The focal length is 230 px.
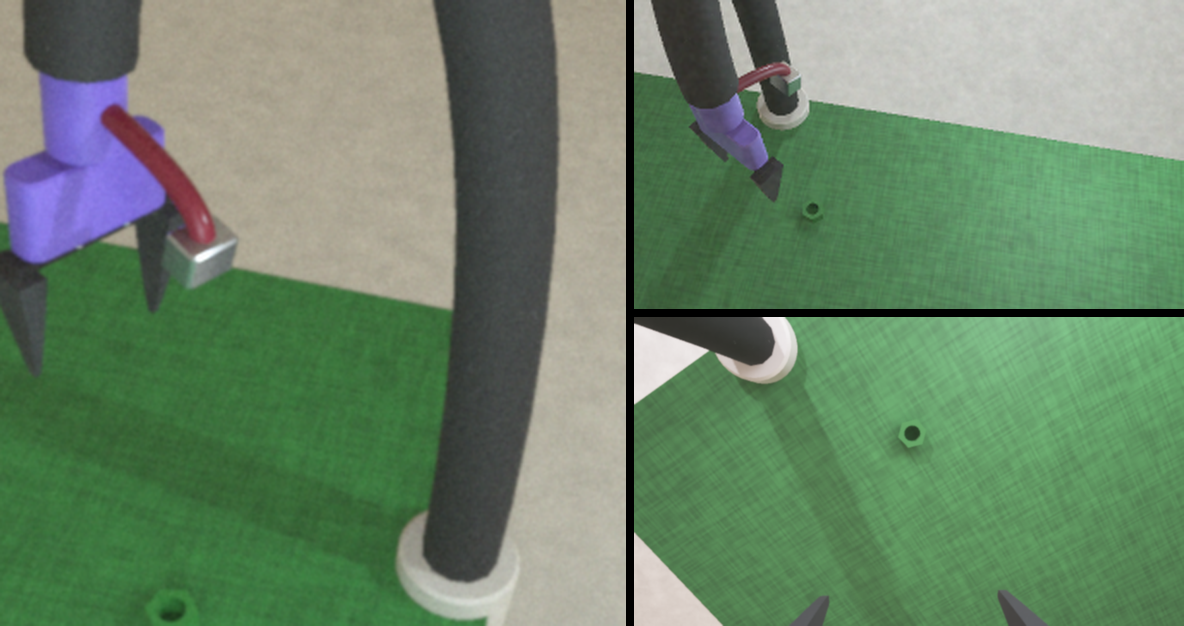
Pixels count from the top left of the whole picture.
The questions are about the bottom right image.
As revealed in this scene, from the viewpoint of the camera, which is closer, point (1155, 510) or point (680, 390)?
point (680, 390)

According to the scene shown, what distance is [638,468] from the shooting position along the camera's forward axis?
310mm

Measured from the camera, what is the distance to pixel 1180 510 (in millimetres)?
345

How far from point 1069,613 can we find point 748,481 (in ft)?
1.73

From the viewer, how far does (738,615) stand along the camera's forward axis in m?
0.36

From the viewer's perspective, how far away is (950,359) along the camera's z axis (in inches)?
11.57

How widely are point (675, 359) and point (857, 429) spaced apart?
1041 millimetres

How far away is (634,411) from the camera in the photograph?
0.969ft

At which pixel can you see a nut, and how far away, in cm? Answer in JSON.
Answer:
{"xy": [921, 433], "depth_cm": 29.4}

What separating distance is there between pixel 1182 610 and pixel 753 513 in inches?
27.22

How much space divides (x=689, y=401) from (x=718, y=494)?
12.5cm

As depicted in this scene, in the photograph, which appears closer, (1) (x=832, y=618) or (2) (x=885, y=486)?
(2) (x=885, y=486)

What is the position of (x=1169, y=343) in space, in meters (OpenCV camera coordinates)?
(0.334, -0.165, 0.297)

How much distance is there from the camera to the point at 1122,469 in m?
0.33

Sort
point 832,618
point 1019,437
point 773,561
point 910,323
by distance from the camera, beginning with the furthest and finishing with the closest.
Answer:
1. point 832,618
2. point 773,561
3. point 1019,437
4. point 910,323

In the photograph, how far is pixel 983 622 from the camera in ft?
1.23

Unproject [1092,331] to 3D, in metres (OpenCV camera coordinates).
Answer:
(0.231, -0.177, 0.292)

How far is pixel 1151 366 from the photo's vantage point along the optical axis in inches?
11.91
